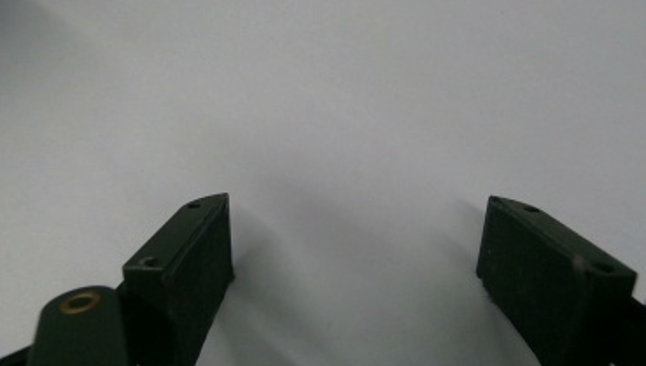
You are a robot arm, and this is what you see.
Report the depth value at point 27,9.
1: 3.9 centimetres 2: 6.3 centimetres 3: 16.3 centimetres 4: 10.1 centimetres
3
Give me the depth of point 515,91.
1: 59.9 centimetres 2: 36.9 centimetres 3: 14.0 centimetres 4: 22.7 centimetres
3
Say the depth of point 203,79.
1: 27.4 centimetres 2: 52.9 centimetres 3: 14.2 centimetres
3
Which one is closer to the lens, point 37,309 or point 571,41, in this image?
1: point 37,309 2: point 571,41
1
What depth would a depth sensor at the camera report for point 627,18?
1: 16.2 centimetres 2: 31.1 centimetres 3: 59.8 centimetres 4: 115.0 centimetres
1
